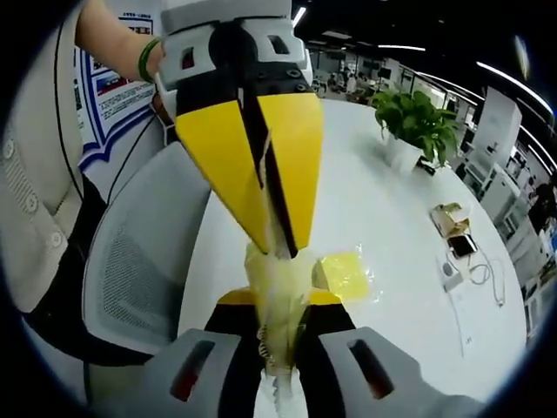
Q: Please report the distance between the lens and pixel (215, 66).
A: 77 mm
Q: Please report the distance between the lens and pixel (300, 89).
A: 85 mm
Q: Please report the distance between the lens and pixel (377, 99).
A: 563 mm
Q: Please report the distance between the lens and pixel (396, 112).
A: 476 mm
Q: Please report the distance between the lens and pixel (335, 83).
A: 4506 mm
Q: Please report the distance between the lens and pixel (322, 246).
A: 364 mm
